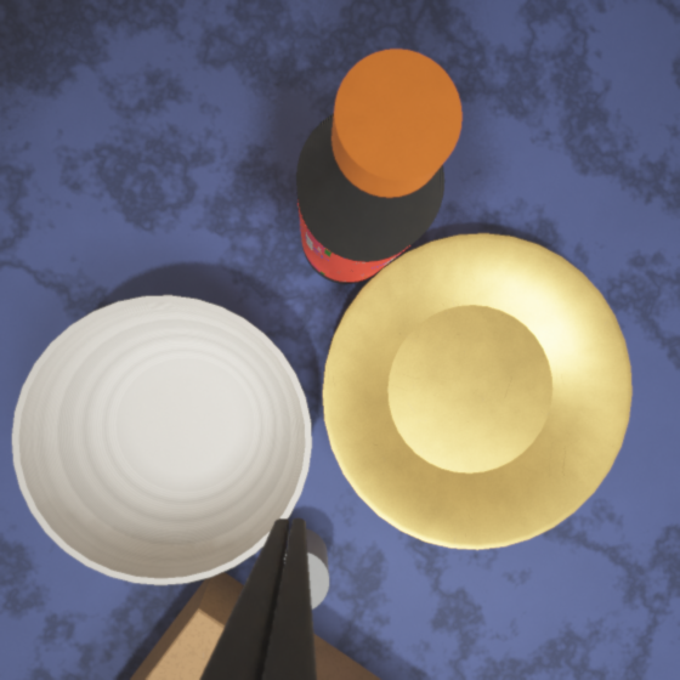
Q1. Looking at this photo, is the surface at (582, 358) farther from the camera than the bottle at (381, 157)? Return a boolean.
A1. True

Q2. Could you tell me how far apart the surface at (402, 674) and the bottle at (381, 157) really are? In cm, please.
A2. Somewhere around 29.2 cm.

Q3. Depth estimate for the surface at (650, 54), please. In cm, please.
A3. 25.3 cm.

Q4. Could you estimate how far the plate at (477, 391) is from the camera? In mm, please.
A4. It's 249 mm away.

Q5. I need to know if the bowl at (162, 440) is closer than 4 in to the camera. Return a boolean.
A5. False

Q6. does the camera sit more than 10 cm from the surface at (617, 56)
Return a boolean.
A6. True

